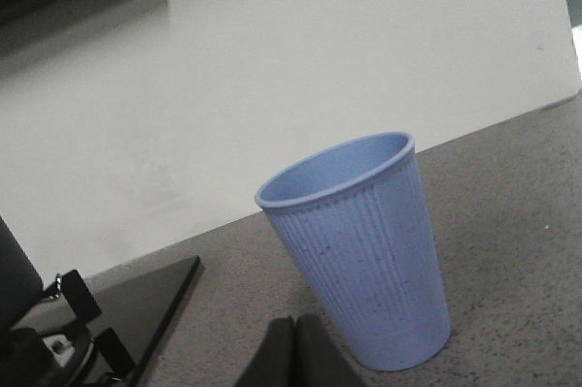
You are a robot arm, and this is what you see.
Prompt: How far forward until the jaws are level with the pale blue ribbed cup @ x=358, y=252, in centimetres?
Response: ~8.9 centimetres.

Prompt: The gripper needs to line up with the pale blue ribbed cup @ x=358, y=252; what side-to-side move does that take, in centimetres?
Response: Right 2.7 centimetres.

